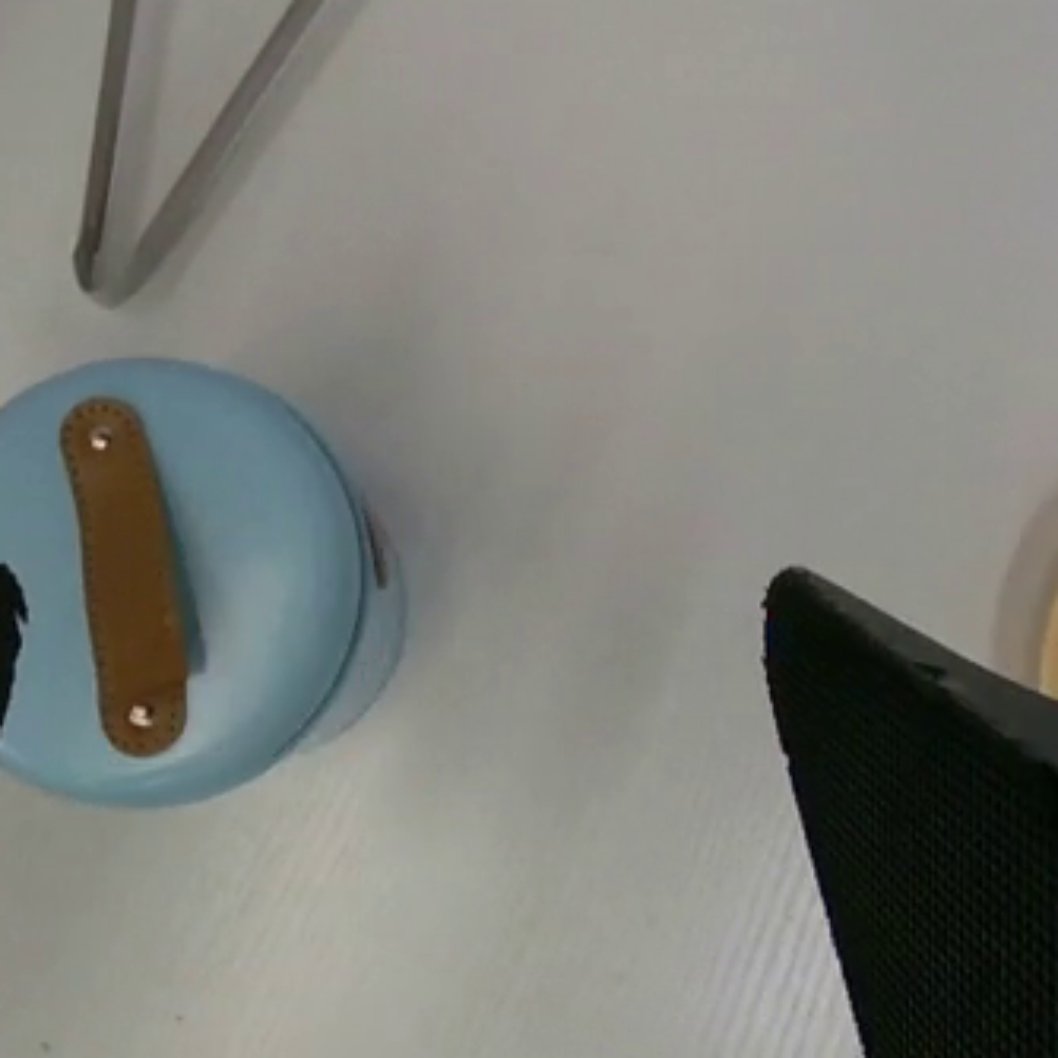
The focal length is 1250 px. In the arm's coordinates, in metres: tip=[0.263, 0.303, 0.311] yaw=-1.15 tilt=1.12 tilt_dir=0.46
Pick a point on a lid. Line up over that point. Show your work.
Lid: pixel (261, 511)
Going straight down, the gripper lands at: (457, 682)
Gap right in the picture ≈ -0.041 m
Gap up in the picture ≈ 0.033 m
Picture right, in the arm's axes = (cos(yaw), sin(yaw)) = (cos(-1.15), sin(-1.15)) = (0.408, -0.913)
Picture up, in the arm's axes = (-sin(yaw), cos(yaw)) = (0.913, 0.408)
Move = gap right × picture right + gap up × picture up = -0.041 × (0.408, -0.913) + 0.033 × (0.913, 0.408) = (0.013, 0.051) m
Goal = tip + move = (0.263, 0.303) + (0.013, 0.051) = (0.276, 0.354) m
Length of the move = √(0.013² + 0.051²) = 0.053 m
Lined up before moving (within 0.02 m)? 0.053 ≥ 0.02, so no
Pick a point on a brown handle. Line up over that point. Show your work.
Brown handle: pixel (112, 473)
Going straight down, the gripper lands at: (457, 682)
Gap right in the picture ≈ -0.074 m
Gap up in the picture ≈ 0.041 m
Picture right, in the arm's axes = (cos(yaw), sin(yaw)) = (cos(-1.15), sin(-1.15)) = (0.408, -0.913)
Picture up, in the arm's axes = (-sin(yaw), cos(yaw)) = (0.913, 0.408)
Move = gap right × picture right + gap up × picture up = -0.074 × (0.408, -0.913) + 0.041 × (0.913, 0.408) = (0.007, 0.084) m
Goal = tip + move = (0.263, 0.303) + (0.007, 0.084) = (0.270, 0.387) m
Length of the move = √(0.007² + 0.084²) = 0.084 m
Lined up before moving (within 0.02 m)? 0.084 ≥ 0.02, so no
